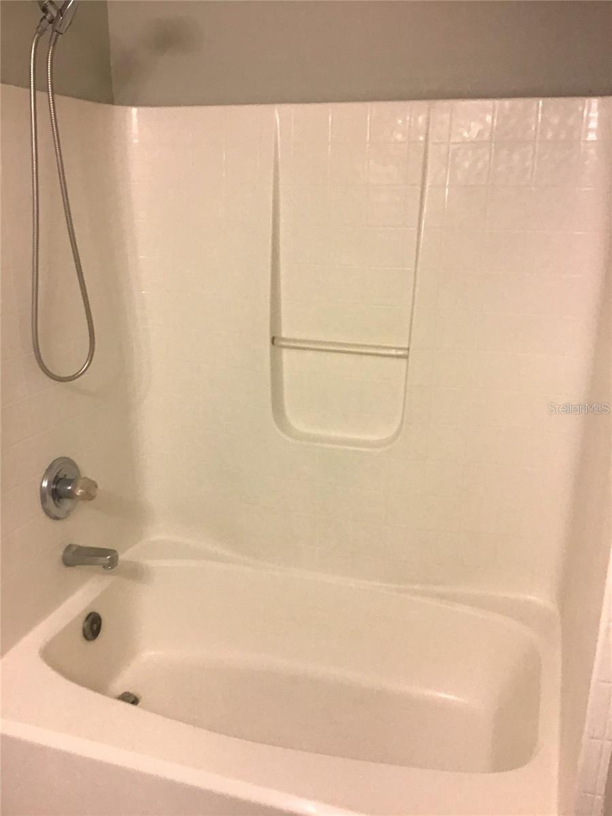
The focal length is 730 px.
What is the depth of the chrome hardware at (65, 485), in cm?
200.5
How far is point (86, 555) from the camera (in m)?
2.032
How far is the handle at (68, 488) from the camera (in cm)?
200.5
